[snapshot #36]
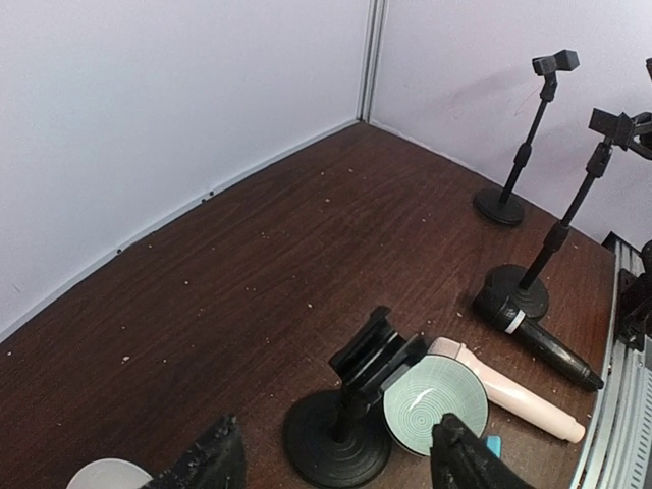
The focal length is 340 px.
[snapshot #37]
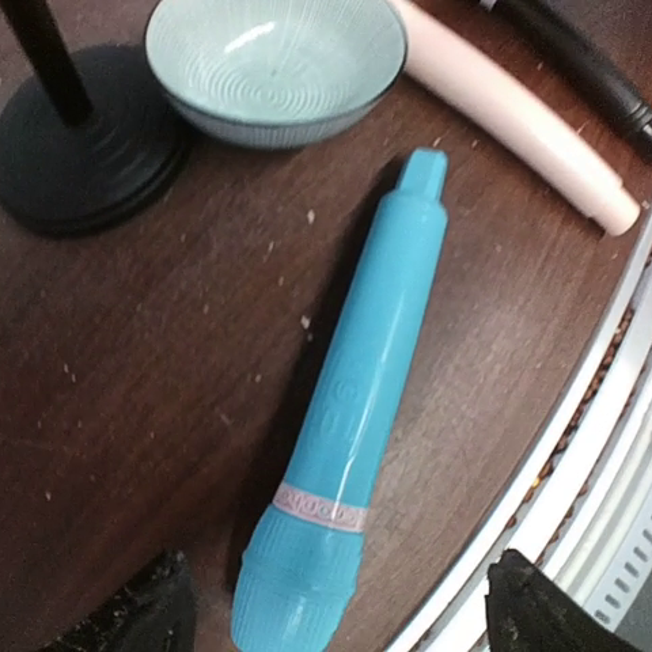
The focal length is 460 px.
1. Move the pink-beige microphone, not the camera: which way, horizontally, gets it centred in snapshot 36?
left
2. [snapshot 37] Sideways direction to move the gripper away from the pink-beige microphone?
left
